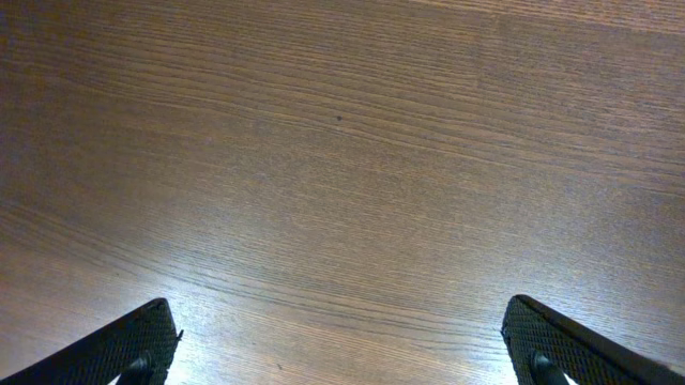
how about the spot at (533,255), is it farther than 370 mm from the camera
No
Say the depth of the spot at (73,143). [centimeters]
About 32.3 cm
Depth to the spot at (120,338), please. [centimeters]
About 7.2 cm
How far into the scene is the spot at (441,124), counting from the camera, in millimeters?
About 267 mm
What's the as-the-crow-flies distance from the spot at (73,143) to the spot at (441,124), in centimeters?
About 33.4 cm
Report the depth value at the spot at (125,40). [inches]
About 11.6 in
